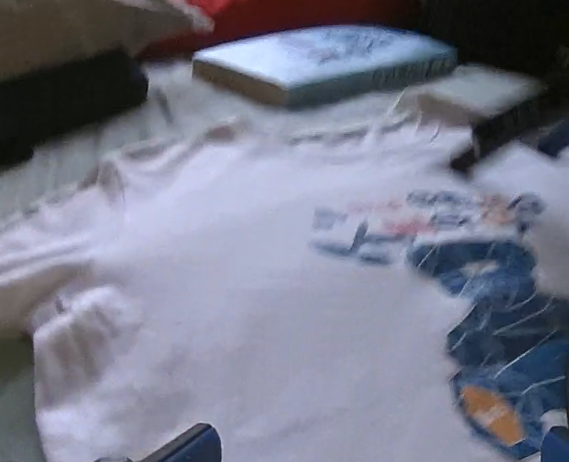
In this photo, of the white T-shirt at (251, 315) and pixel (503, 450), the more distant one is the white T-shirt at (251, 315).
The distance between the lens and pixel (68, 48) is 48.9 centimeters.
Pixel (41, 389) lies at roughly 17.2 centimeters from the camera.
Pixel (108, 438) sits 15.8 centimeters from the camera.
The distance between the lens and pixel (273, 417) is 16.5 centimeters.
Seen from the camera, pixel (24, 320) lies at a depth of 20.3 centimeters.
The depth of pixel (236, 216) is 27.6 centimeters.
